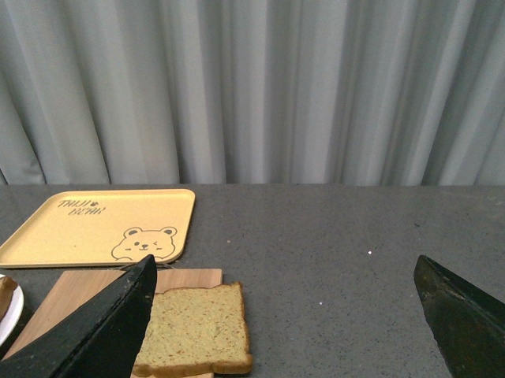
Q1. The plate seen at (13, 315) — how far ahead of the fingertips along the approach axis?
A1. 182 millimetres

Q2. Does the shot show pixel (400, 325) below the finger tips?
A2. Yes

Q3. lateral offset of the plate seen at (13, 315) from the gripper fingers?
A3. Left: 307 millimetres

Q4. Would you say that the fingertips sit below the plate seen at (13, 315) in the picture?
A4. No

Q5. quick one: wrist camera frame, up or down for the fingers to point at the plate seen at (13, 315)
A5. Down

